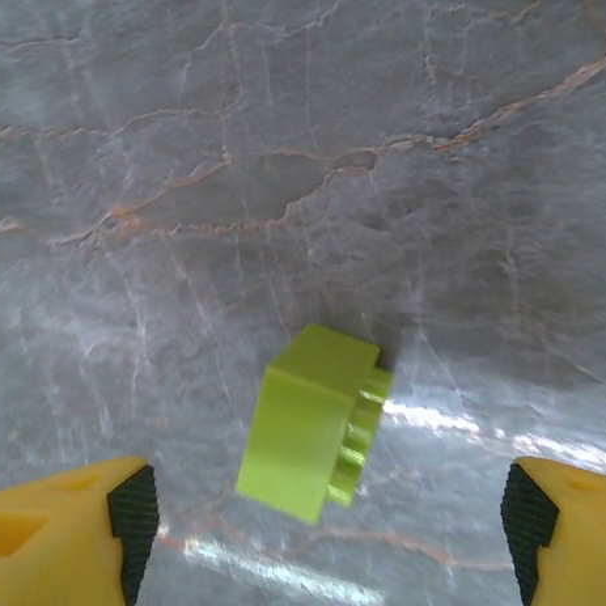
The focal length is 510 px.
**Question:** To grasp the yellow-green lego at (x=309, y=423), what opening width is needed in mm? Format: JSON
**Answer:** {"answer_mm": 25}

